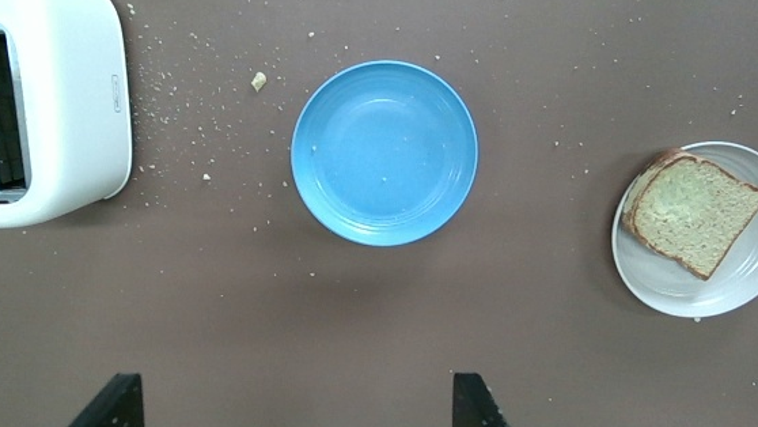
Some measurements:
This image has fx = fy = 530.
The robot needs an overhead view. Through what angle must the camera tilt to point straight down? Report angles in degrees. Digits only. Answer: 14
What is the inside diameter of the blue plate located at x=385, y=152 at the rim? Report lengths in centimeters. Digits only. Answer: 19
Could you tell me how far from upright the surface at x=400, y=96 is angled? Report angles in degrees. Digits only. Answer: 78
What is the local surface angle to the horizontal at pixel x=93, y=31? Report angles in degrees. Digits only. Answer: 90
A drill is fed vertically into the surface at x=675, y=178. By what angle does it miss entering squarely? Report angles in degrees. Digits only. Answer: 10
